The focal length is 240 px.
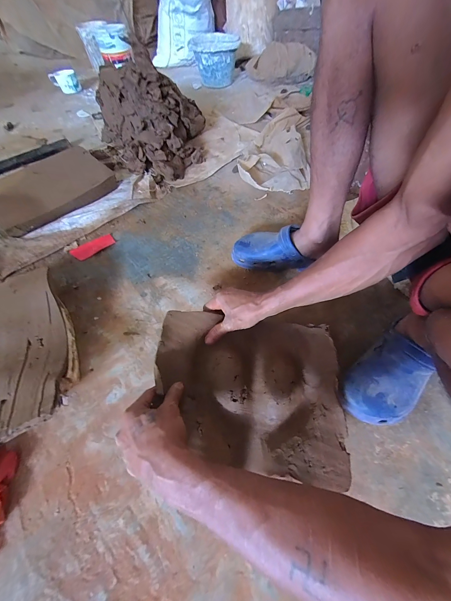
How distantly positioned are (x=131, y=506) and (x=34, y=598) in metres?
0.139

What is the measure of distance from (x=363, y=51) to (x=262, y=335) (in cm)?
43.7

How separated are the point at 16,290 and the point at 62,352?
18.0cm

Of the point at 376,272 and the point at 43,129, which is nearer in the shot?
the point at 376,272

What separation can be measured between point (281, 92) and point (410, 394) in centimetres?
138.1

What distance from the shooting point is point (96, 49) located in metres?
1.335

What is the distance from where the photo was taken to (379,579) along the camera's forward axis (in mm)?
169

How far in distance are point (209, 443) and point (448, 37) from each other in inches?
23.33

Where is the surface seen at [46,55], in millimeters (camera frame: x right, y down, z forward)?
(-1181, -1627, 1612)

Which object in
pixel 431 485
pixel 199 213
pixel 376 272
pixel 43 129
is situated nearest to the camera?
pixel 376 272

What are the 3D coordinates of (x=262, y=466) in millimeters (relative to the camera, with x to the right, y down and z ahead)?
(55, 239, 344)

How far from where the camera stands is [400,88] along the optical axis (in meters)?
0.297

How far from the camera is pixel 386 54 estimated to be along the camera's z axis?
11.09 inches

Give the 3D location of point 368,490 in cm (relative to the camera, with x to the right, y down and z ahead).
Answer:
(22.6, 29.8, 36.6)

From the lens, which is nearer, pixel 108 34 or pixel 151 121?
pixel 151 121

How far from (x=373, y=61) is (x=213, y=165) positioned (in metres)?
0.608

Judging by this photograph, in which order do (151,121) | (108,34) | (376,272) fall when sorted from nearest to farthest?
(376,272)
(151,121)
(108,34)

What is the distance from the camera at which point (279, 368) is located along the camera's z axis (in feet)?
1.341

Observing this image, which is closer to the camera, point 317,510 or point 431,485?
point 317,510

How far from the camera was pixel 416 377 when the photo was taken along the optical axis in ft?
1.274

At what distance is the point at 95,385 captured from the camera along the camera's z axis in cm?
47.5

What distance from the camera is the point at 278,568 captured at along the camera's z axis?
19.9cm

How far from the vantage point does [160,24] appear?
128.0 cm
